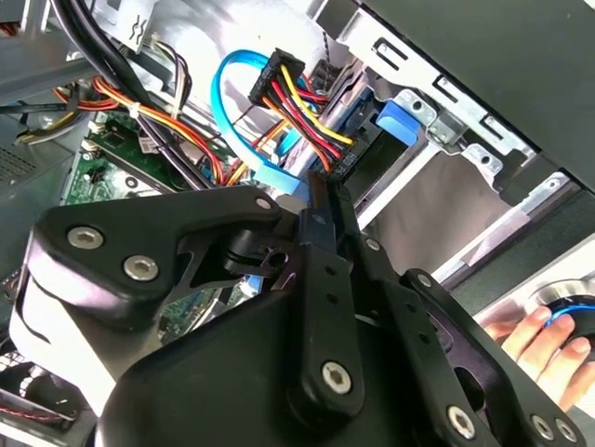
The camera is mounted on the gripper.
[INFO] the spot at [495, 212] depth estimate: 155 mm.
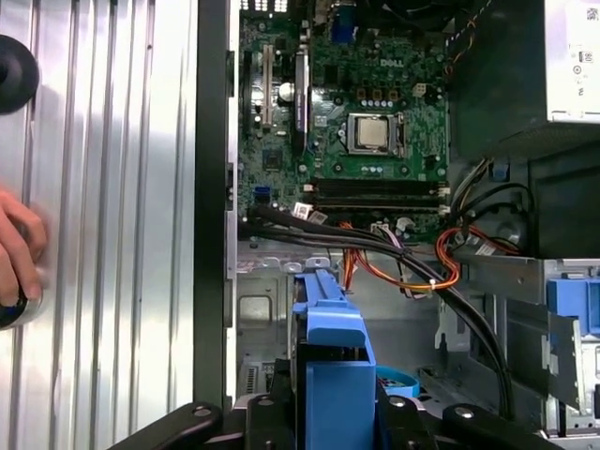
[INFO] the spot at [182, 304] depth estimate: 400 mm.
